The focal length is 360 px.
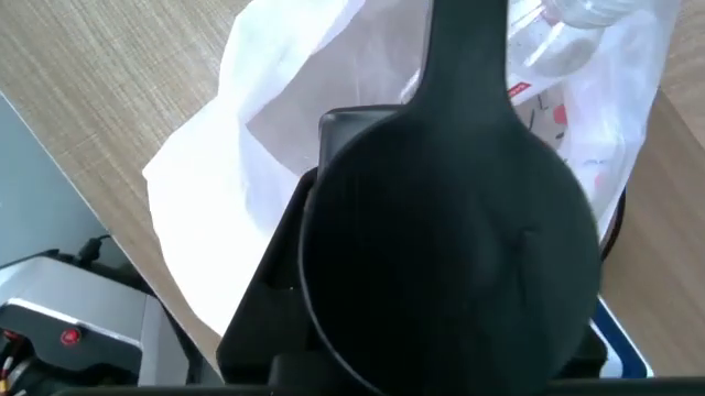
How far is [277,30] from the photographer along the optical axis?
0.676 ft

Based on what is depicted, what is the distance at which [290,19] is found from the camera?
208 mm

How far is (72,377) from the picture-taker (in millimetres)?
737

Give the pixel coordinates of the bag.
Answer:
[253,143]

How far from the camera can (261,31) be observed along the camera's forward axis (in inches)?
7.95

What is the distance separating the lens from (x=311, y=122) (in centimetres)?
26.4

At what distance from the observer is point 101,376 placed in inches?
29.76

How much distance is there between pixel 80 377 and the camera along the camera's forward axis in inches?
29.16
